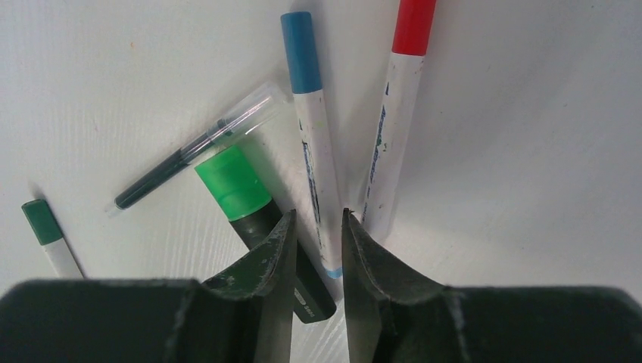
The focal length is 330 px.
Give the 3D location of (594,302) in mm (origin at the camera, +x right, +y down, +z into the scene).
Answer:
(28, 13, 34)

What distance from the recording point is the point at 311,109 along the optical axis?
0.139 m

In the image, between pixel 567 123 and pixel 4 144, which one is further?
pixel 4 144

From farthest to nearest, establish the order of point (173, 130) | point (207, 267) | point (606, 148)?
point (207, 267) → point (173, 130) → point (606, 148)

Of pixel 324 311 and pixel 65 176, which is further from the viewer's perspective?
pixel 65 176

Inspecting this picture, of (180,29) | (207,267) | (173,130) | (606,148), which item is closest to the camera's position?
(606,148)

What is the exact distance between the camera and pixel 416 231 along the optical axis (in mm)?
154

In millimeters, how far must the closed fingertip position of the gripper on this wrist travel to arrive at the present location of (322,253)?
28

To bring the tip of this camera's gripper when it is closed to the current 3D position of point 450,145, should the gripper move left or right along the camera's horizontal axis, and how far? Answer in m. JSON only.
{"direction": "right", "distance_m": 0.054}

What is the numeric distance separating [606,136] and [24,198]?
0.335 m

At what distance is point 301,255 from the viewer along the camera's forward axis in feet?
0.553

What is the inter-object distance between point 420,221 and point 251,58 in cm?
10.6

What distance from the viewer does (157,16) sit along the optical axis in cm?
14.8

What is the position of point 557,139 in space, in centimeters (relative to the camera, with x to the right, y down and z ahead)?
(8.9, -1.6, 12.3)

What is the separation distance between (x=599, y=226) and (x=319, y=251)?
0.402 ft

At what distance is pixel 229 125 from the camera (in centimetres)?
15.8

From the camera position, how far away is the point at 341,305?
18.4cm

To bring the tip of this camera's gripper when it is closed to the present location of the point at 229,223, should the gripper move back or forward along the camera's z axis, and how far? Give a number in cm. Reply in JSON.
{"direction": "forward", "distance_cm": 3.4}

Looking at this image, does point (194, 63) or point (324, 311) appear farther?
point (324, 311)

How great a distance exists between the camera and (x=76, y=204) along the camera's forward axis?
215 millimetres

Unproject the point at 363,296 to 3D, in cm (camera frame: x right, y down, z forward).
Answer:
(0.9, 2.4, 7.0)

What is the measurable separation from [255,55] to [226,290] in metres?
0.108

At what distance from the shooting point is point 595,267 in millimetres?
137

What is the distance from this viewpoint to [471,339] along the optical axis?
0.031 m

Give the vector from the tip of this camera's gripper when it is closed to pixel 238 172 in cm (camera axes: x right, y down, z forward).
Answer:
(-3.9, -2.1, 0.6)

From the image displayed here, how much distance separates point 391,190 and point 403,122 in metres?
0.030

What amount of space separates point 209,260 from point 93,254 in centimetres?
10.0
